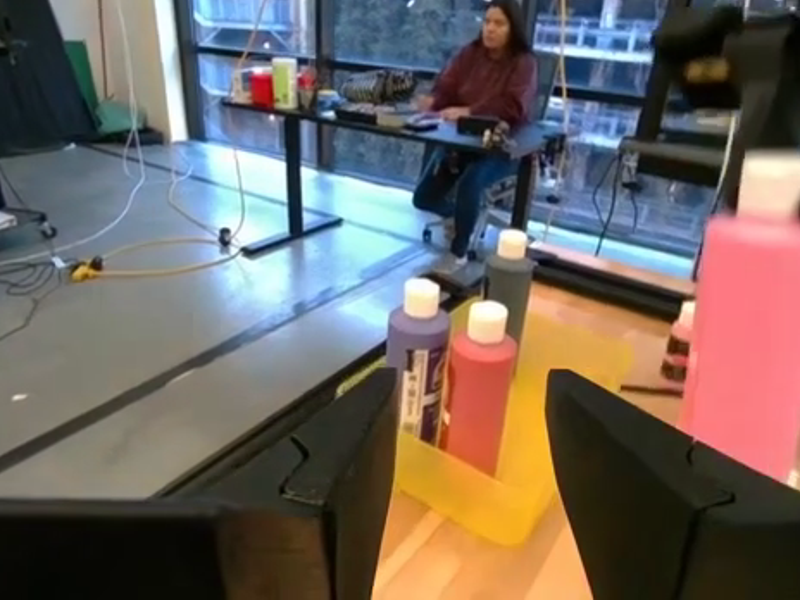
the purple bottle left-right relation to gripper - left
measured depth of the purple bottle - 0.428 metres
